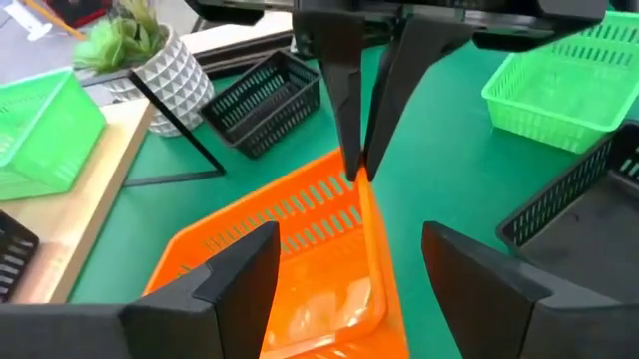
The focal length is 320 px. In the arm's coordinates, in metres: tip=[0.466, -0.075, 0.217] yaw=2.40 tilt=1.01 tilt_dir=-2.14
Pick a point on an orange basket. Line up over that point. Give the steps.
Orange basket: pixel (312, 212)
Going straight down, the gripper lands at: (400, 350)
Gap right in the image ≈ -0.039 m
Gap up in the image ≈ 0.063 m
Image right, in the arm's axes = (cos(yaw), sin(yaw)) = (cos(2.40), sin(2.40)) = (-0.737, 0.675)
Image up, in the arm's axes = (-sin(yaw), cos(yaw)) = (-0.675, -0.737)
Move = gap right * image right + gap up * image up = -0.039 * (-0.737, 0.675) + 0.063 * (-0.675, -0.737) = (-0.014, -0.073) m
Target = tip + move = (0.466, -0.075) + (-0.014, -0.073) = (0.452, -0.148) m
Length of the move = sqrt((-0.014)^2 + (-0.073)^2) = 0.074 m
Lined up before the move (within 0.02 m)? 0.074 >= 0.02, so no
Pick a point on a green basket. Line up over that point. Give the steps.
Green basket: pixel (52, 118)
Going straight down, the gripper lands at: (400, 350)
Gap right in the image ≈ -0.253 m
Gap up in the image ≈ 0.156 m
Image right, in the arm's axes = (cos(yaw), sin(yaw)) = (cos(2.40), sin(2.40)) = (-0.737, 0.675)
Image up, in the arm's axes = (-sin(yaw), cos(yaw)) = (-0.675, -0.737)
Move = gap right * image right + gap up * image up = -0.253 * (-0.737, 0.675) + 0.156 * (-0.675, -0.737) = (0.081, -0.286) m
Target = tip + move = (0.466, -0.075) + (0.081, -0.286) = (0.547, -0.361) m
Length of the move = sqrt(0.081^2 + (-0.286)^2) = 0.297 m
Lined up before the move (within 0.02 m)? 0.297 >= 0.02, so no
